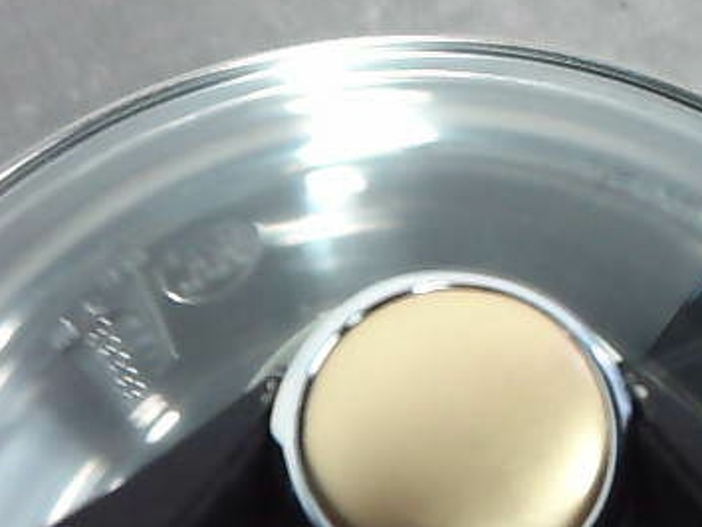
Seen from the camera, of the spot at x=478, y=335 and the spot at x=250, y=325 the further one is the spot at x=250, y=325.
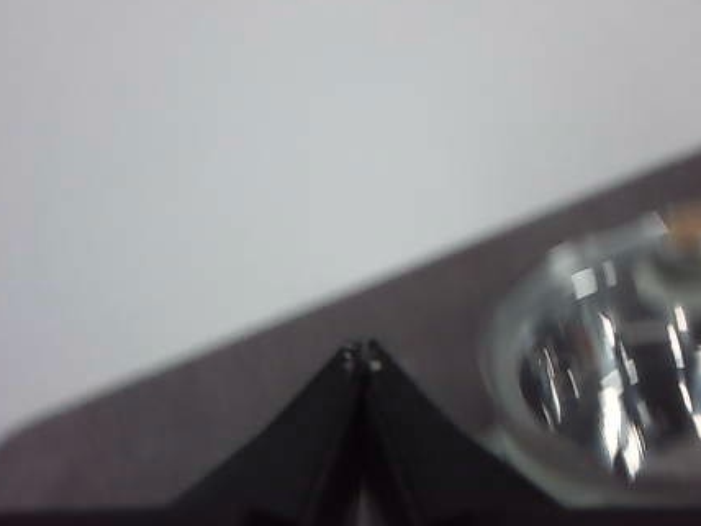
Seen from the camera, of the spot at x=118, y=53 and the spot at x=457, y=164 the further one is the spot at x=457, y=164.
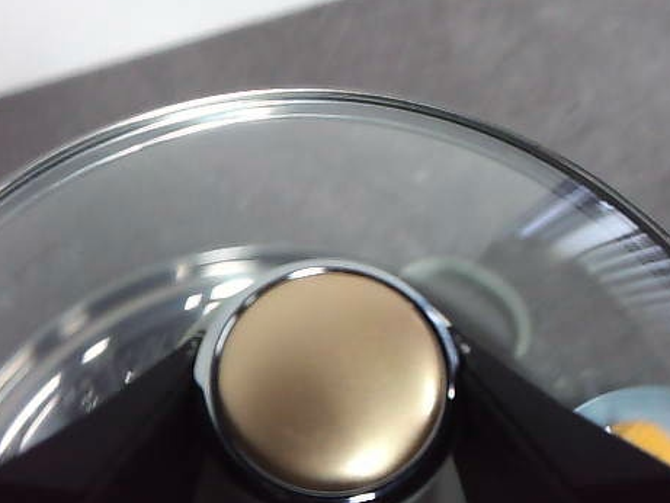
Seen from the camera, of the spot at x=430, y=214 and the spot at x=201, y=407 the further one is the spot at x=430, y=214.
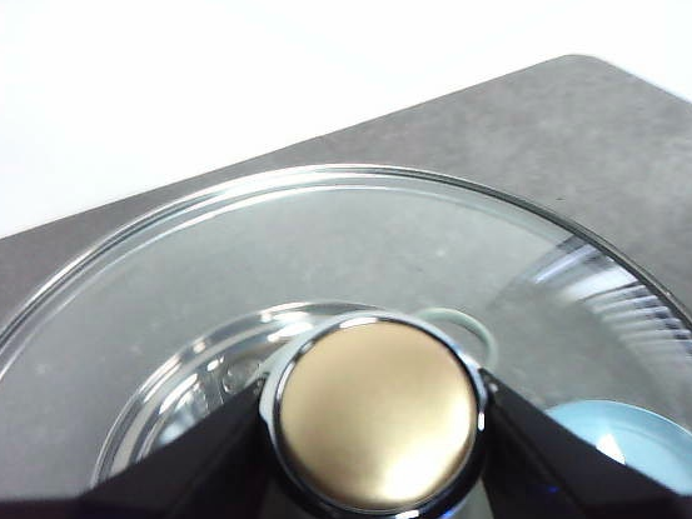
Seen from the camera, of the spot at x=578, y=124 and the spot at x=576, y=355 the further one is the spot at x=578, y=124.
